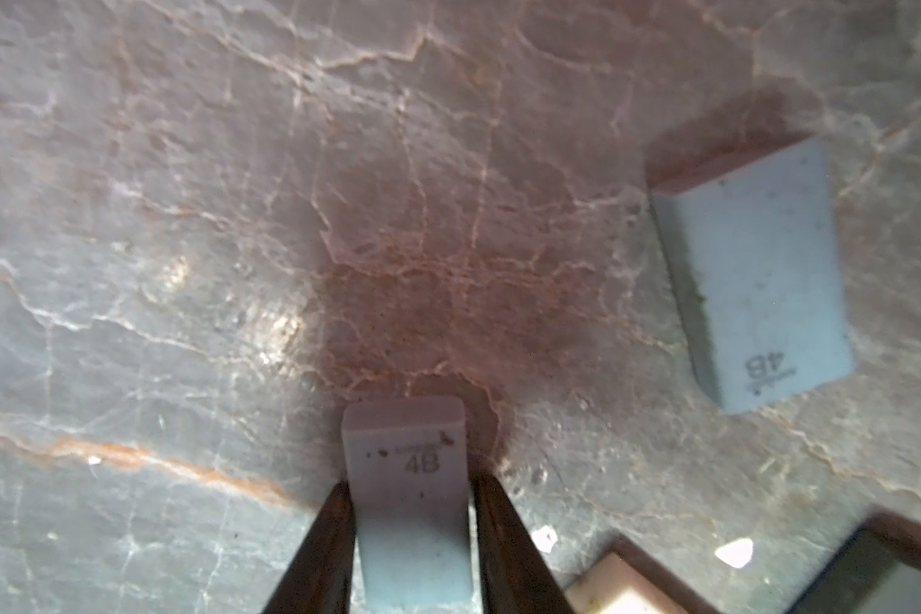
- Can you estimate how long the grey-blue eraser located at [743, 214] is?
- 1.8 inches
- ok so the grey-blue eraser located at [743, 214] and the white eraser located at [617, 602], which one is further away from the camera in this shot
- The white eraser
